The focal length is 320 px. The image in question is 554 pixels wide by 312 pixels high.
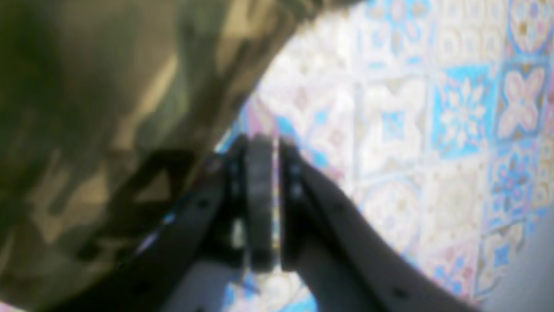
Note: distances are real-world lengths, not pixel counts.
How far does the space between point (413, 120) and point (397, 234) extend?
0.342ft

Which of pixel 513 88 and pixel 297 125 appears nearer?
pixel 297 125

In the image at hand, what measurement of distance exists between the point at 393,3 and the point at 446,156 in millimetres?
148

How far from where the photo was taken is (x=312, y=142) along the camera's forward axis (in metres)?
0.240

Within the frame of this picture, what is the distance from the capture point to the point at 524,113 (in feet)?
1.140

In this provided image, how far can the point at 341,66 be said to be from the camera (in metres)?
0.239

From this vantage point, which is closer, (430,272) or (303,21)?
(303,21)

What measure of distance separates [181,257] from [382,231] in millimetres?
255

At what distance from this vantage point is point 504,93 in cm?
32.6

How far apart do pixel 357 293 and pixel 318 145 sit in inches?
7.27

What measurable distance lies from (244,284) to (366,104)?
16.6 centimetres

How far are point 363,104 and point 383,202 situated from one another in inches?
3.51

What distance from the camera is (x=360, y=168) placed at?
0.865 feet

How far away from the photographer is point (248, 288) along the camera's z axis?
9.39 inches

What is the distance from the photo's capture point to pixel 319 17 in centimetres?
22.3

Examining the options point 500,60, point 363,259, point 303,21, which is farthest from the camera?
point 500,60

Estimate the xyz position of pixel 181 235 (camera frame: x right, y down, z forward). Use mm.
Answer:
(-22, 18, 73)

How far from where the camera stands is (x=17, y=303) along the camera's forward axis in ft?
0.547

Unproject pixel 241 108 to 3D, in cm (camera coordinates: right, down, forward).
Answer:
(-2.3, -3.0, 21.0)

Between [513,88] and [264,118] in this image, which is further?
[513,88]

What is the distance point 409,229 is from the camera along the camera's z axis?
0.303 meters

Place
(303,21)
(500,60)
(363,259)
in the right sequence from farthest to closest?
(500,60), (303,21), (363,259)

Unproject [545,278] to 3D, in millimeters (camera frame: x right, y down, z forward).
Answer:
(376, 172, 447)
